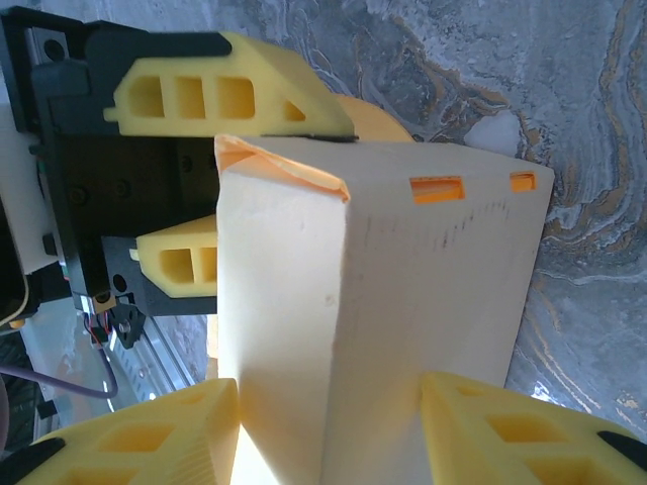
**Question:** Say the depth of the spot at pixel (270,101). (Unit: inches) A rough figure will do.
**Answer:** 4in

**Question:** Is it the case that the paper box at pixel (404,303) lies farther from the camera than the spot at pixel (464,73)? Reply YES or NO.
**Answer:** NO

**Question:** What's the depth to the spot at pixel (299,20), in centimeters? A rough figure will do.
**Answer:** 20cm

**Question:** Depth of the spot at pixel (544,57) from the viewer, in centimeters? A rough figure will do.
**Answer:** 13cm

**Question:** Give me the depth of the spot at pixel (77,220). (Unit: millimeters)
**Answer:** 120mm

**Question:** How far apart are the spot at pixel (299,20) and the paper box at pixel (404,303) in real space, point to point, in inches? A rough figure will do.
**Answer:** 7in

